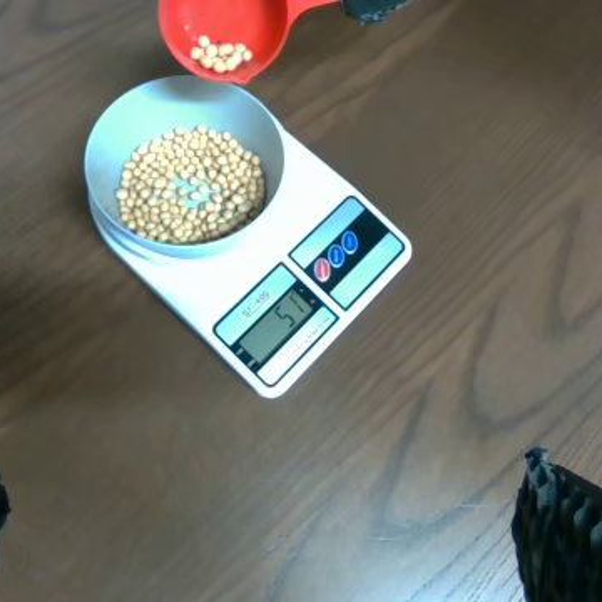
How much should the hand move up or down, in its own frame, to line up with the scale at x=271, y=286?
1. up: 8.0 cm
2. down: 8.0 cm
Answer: 2
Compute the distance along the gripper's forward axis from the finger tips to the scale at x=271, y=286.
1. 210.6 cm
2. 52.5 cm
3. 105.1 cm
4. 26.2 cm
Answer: 4
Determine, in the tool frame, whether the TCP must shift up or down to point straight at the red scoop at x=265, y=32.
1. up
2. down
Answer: 1
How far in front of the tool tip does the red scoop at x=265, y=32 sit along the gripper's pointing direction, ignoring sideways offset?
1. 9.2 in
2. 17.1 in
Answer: 1
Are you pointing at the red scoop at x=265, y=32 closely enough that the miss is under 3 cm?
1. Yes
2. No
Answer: 2
